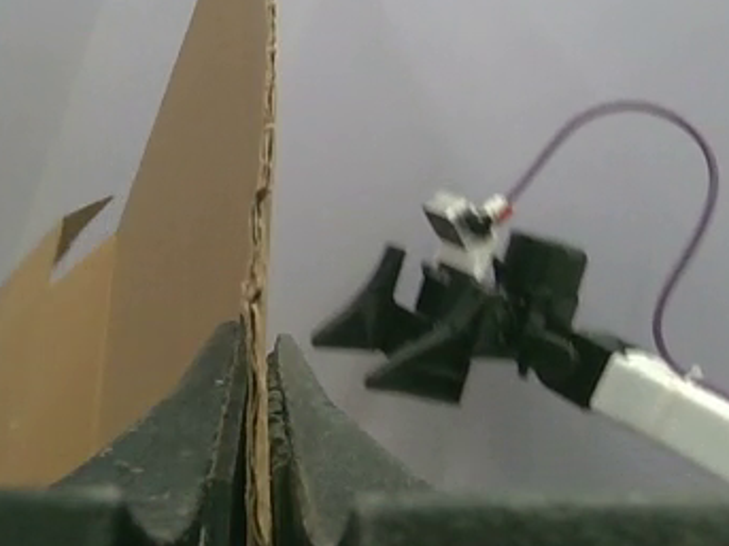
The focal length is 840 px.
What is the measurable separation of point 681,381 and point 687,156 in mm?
284

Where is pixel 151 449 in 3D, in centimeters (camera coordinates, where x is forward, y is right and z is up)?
(8.8, -2.3, -1.9)

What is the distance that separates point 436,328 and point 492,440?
334mm

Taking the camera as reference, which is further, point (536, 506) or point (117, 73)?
point (117, 73)

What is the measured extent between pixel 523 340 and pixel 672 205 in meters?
0.253

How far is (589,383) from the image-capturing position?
708mm

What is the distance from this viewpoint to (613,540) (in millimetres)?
34

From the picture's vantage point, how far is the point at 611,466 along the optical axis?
95.9cm

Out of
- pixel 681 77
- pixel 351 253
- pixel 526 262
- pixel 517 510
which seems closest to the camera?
pixel 517 510

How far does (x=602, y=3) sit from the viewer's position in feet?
2.788

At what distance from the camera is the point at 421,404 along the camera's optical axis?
97.8cm

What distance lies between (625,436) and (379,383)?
40.0 cm

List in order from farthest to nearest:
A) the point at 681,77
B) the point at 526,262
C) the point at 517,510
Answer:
the point at 681,77, the point at 526,262, the point at 517,510

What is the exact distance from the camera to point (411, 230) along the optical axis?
929 millimetres

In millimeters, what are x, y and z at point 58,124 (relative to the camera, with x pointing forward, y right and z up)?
(1010, -386, 188)

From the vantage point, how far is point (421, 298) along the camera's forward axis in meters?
0.770

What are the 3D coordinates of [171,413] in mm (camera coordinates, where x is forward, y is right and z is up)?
(99, -23, -17)

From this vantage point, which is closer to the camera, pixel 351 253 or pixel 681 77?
pixel 681 77

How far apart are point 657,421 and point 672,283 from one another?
10.09 inches

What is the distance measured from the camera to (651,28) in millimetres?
848

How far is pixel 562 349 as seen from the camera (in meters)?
0.713

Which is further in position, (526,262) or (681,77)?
(681,77)

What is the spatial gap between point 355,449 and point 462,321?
0.593 m
